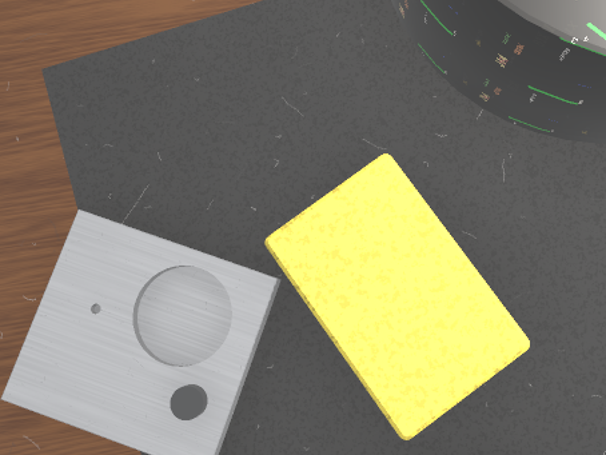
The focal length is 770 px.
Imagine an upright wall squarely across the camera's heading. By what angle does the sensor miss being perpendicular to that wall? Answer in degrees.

8

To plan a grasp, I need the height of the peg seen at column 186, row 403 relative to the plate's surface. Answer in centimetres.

0.9

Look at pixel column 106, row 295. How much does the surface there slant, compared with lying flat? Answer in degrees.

0

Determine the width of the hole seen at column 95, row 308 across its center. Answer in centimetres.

0.5

